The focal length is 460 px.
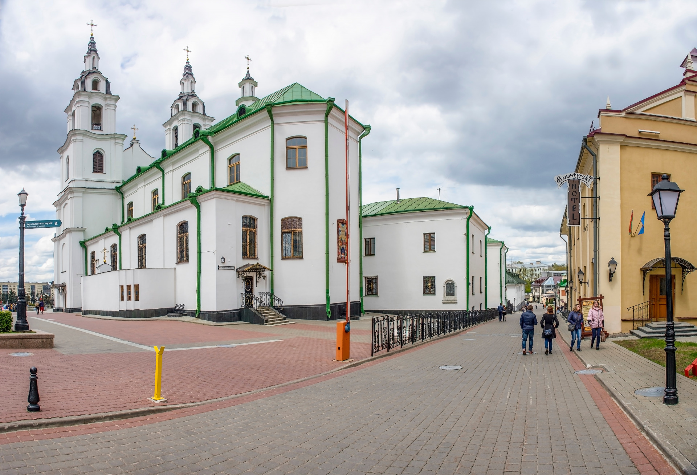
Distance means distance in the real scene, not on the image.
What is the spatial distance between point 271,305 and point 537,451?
20422mm

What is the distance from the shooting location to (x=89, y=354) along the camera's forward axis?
1231 centimetres

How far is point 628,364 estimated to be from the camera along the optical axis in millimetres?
11469

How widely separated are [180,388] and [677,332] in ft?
60.0

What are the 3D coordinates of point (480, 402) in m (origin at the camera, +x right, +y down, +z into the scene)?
(2.30, 2.87, 8.08)

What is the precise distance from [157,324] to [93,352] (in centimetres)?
999

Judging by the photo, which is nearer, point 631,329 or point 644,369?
point 644,369

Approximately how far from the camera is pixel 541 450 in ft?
18.4

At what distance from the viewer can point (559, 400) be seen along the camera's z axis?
8297 millimetres

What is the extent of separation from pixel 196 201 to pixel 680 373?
2123cm

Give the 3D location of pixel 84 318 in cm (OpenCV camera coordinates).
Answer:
(-1709, 524, 2994)

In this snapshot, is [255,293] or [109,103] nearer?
[255,293]

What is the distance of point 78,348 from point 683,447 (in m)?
14.4

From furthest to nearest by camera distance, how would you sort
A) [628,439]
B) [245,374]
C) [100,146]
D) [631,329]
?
1. [100,146]
2. [631,329]
3. [245,374]
4. [628,439]

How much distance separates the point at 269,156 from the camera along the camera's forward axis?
26.0 m

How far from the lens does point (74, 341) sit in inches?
605

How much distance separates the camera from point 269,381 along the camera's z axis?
977 centimetres

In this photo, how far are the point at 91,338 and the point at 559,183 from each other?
1881cm

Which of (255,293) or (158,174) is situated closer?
(255,293)

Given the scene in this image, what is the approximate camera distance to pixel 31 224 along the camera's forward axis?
16578 millimetres

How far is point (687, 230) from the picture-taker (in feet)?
63.1

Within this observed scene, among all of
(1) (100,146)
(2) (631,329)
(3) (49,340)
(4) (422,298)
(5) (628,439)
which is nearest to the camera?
(5) (628,439)

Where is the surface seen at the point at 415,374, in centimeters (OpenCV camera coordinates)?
(156, 319, 1080)
